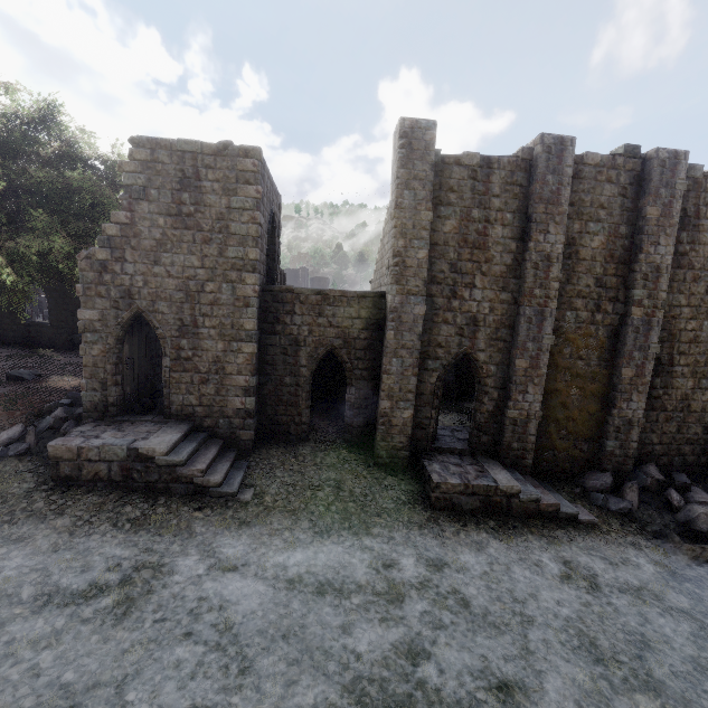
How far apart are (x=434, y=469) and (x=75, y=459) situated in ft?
38.0

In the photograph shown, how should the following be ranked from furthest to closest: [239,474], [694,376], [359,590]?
[694,376], [239,474], [359,590]

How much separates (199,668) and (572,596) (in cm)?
940

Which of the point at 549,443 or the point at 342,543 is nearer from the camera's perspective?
the point at 342,543

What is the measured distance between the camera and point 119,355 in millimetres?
12924

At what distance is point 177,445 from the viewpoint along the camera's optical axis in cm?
1180

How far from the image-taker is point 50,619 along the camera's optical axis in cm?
747

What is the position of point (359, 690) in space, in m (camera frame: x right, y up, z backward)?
(0.11, -6.59, -6.99)

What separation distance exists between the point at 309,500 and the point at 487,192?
1251cm

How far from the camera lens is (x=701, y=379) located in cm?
1454

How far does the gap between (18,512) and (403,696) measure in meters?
10.7

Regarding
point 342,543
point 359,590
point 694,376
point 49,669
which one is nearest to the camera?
point 49,669

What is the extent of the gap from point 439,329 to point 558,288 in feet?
15.2

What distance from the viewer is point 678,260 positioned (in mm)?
13773

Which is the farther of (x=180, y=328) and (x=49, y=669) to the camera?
(x=180, y=328)

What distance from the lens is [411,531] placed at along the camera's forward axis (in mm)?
11194

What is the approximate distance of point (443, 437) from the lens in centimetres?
1587

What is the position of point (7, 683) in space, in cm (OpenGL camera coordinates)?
(-615, -586, -637)

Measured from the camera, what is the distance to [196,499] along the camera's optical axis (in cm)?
1113

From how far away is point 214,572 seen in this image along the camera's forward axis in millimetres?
9024

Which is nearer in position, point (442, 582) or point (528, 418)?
point (442, 582)

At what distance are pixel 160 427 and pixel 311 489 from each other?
5.74m

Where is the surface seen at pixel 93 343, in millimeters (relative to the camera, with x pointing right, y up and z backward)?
(-9179, 355, -12655)
